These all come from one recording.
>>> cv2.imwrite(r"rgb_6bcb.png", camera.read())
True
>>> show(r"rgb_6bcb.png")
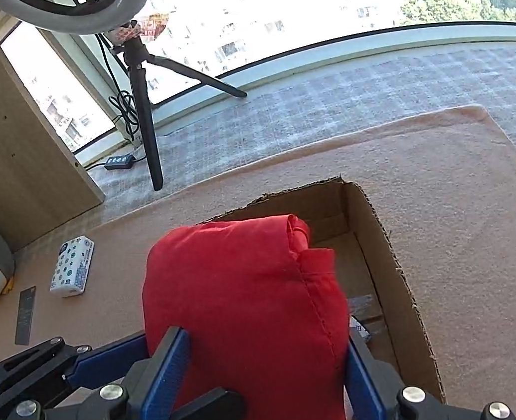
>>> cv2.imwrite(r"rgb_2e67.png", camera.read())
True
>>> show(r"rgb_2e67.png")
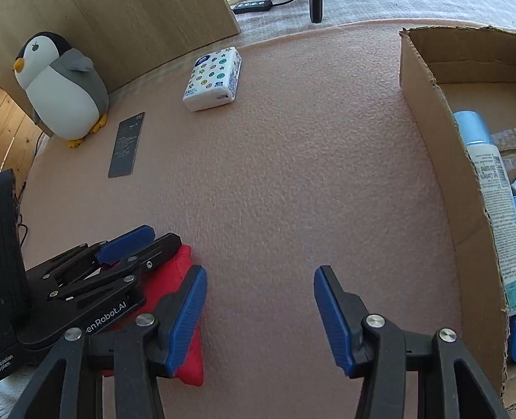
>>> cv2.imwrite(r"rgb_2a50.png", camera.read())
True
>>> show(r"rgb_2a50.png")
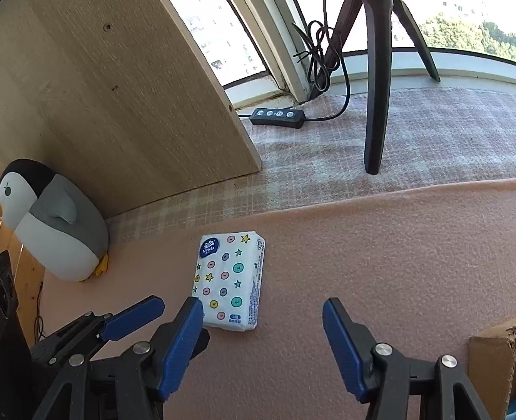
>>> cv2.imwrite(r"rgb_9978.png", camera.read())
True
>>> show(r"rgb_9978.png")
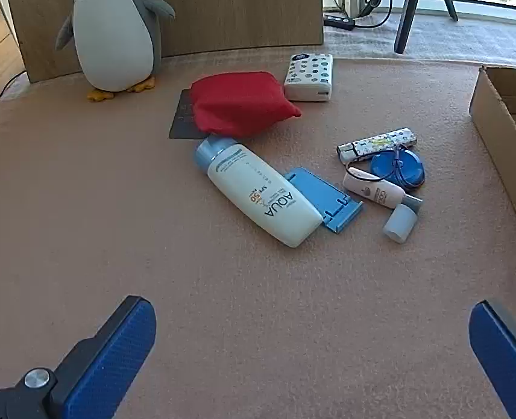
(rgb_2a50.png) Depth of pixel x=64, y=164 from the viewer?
Roughly 24.5cm.
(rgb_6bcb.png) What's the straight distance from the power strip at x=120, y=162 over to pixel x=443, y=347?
Close to 48.3cm.
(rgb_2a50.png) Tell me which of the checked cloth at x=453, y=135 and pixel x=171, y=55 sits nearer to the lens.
Pretty sure it's pixel x=171, y=55.
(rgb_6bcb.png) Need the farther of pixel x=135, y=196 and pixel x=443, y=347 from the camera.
It would be pixel x=135, y=196.
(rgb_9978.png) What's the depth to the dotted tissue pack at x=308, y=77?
Estimated at 40.2cm.
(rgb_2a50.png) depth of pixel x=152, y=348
The camera is 6.6cm from pixel x=152, y=348.
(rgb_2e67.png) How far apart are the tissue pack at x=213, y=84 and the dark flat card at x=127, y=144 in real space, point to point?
Just about 15.0cm.
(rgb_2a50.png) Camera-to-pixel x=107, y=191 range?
Estimated at 28.7cm.
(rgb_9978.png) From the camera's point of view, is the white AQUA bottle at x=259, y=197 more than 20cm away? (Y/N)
Y.
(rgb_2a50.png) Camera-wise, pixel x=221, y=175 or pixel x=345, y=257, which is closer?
Going with pixel x=345, y=257.
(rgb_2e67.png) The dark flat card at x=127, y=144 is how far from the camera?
Somewhere near 30.0cm.
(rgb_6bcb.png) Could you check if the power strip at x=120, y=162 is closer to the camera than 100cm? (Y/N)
Y.
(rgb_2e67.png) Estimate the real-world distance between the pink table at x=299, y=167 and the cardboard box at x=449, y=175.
Approximately 11.3cm.
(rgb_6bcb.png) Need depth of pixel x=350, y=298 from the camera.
Its depth is about 22.0cm.
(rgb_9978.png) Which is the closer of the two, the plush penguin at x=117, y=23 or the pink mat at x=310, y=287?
Closer: the pink mat
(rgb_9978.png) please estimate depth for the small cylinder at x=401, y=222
I'd estimate 28.9cm.
